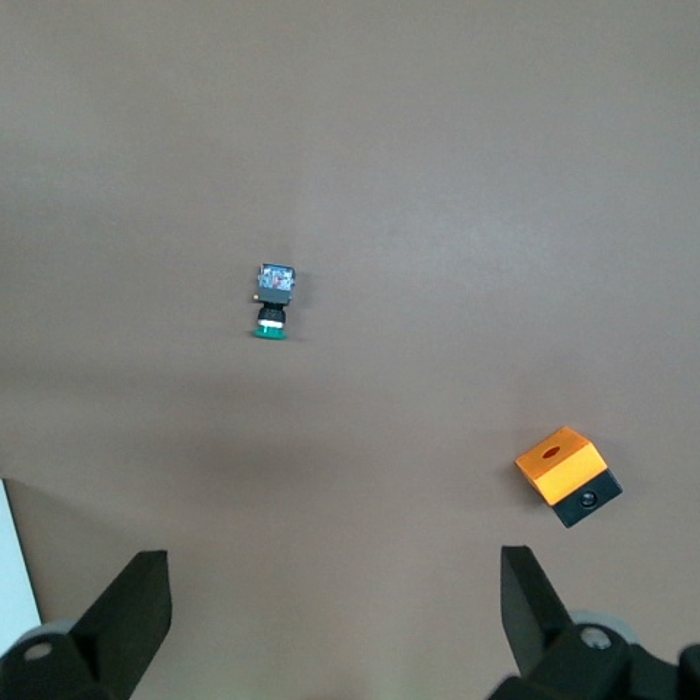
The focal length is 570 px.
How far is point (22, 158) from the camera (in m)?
0.606
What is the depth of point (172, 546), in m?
0.655
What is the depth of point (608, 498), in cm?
58.2
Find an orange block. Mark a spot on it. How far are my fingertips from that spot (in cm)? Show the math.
Where the fingertips would meet: pixel (335, 557), depth ≈ 16.4 cm
Orange block: pixel (559, 465), depth ≈ 57.9 cm
Forward = object depth - fingertip depth = 57.9 - 16.4 = 41.5 cm
Right of the fingertips ≈ 20.3 cm
Down from the fingertips ≈ 5.7 cm
Distance = √(forward² + right² + down²) = √(41.5² + 20.3² + 5.7²) = 46.5 cm
